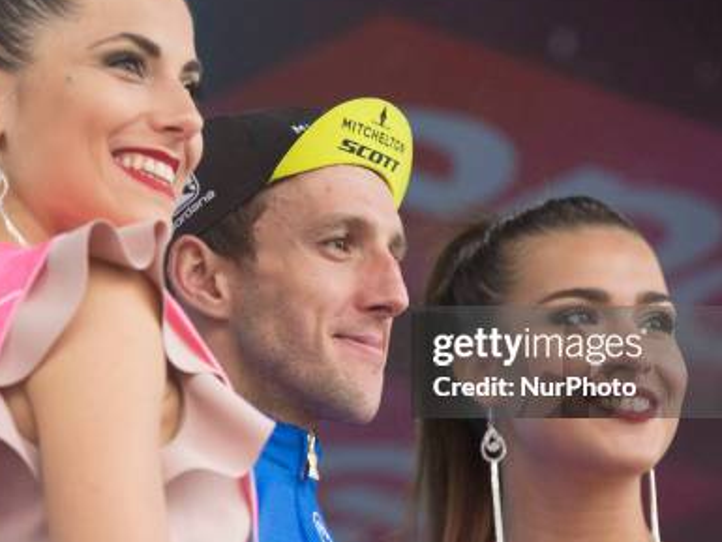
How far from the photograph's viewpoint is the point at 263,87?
4957 millimetres

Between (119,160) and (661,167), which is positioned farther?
(661,167)

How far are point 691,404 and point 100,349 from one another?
2.64 metres

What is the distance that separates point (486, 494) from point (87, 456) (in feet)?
8.95

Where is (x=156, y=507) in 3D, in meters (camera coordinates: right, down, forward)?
(-0.16, 0.19, 2.67)

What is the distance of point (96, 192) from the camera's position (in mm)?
3343

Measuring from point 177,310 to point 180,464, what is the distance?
6.4 inches

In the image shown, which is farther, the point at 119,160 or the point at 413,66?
the point at 413,66

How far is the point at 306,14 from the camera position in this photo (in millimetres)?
5078

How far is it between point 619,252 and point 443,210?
278mm

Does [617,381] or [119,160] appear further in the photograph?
[617,381]

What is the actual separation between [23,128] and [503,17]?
2102 mm

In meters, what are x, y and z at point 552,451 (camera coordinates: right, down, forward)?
(0.29, 0.27, 5.11)

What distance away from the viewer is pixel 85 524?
8.52 ft

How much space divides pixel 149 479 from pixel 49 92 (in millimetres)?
786

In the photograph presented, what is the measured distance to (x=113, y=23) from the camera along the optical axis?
346 centimetres

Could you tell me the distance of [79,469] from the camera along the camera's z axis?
2626 mm

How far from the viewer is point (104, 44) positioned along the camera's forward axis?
343 cm

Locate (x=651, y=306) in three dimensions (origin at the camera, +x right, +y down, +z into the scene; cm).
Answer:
(44, 5, 517)

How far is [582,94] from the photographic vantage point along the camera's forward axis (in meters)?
5.39

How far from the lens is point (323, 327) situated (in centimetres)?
472
